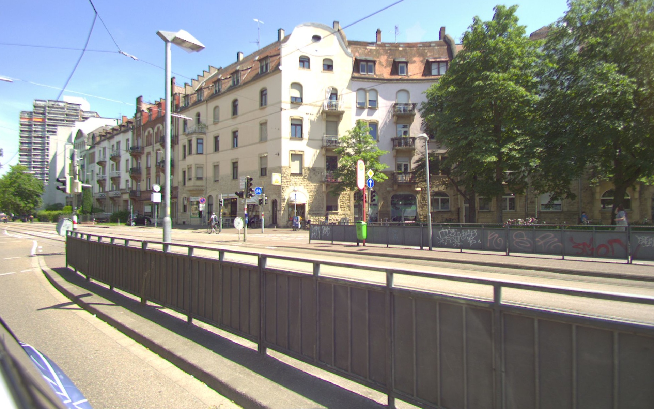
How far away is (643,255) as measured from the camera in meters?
8.53

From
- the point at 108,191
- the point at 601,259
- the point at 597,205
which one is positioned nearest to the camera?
the point at 601,259

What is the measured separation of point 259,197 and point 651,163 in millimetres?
23490

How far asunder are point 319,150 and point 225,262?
2376cm

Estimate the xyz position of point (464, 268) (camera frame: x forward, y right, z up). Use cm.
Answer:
(958, 401, -179)

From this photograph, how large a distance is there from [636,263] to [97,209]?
81068mm

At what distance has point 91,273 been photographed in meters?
6.68

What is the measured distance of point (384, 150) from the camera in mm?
35285

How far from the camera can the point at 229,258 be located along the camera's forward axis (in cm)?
1315

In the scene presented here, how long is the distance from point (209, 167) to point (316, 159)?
1496cm

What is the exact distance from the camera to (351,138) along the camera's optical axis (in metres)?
34.7

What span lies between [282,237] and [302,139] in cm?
1054

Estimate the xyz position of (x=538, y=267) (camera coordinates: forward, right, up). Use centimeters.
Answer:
(892, 569, -164)

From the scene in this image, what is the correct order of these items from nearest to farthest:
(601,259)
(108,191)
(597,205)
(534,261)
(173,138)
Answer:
1. (601,259)
2. (534,261)
3. (597,205)
4. (173,138)
5. (108,191)

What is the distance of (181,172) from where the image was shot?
151 ft

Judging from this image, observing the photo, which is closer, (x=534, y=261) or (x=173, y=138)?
(x=534, y=261)

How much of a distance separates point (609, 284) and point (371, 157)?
23.3 metres

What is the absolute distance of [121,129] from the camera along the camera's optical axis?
61.5m

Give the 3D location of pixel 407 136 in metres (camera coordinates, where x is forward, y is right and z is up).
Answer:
(40.69, 10.20, 7.81)

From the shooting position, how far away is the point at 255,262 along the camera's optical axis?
37.6 feet

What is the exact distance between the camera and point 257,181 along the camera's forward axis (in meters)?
35.1

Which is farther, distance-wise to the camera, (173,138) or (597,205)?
(173,138)

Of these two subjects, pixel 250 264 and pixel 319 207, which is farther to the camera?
pixel 319 207
